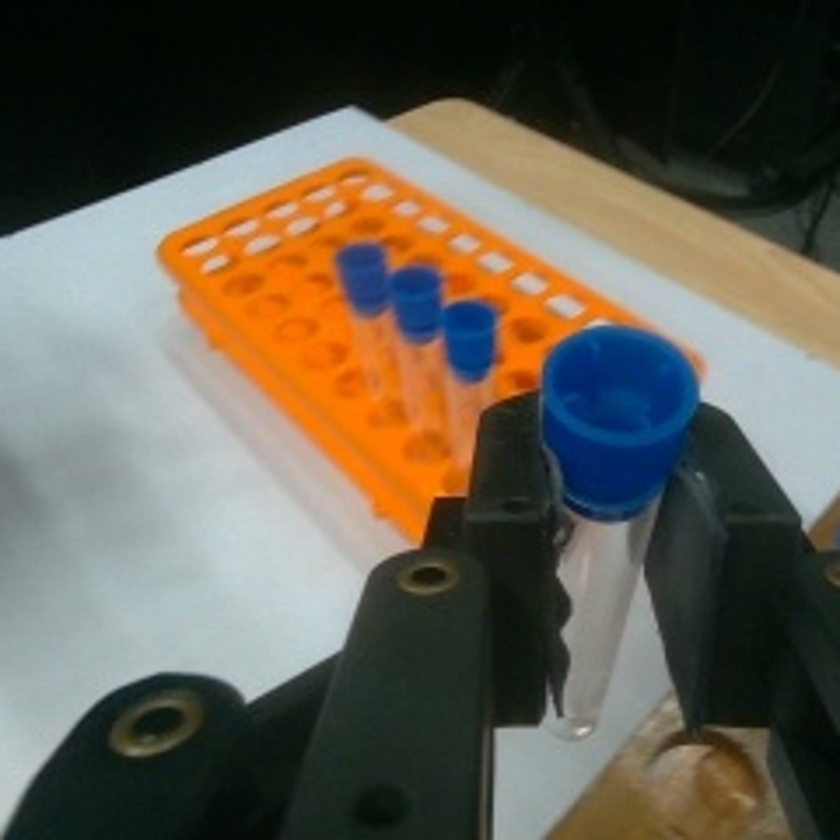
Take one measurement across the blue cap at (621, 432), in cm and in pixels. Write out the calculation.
Physical size ≈ 2.1 cm
Edges: (621, 327), (621, 516)
Size in pixels = 516 - 327 = 189 px
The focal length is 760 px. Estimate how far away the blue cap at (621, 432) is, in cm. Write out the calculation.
Depth = focal length × physical size / size in pixels = 760 × 2.1 / 189 = 8.4 cm
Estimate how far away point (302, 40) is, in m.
1.178
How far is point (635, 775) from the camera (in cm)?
15.3
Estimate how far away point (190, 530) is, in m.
0.303
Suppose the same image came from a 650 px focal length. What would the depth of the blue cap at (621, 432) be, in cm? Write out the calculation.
Depth = focal length × physical size / size in pixels = 650 × 2.1 / 189 = 7.2 cm
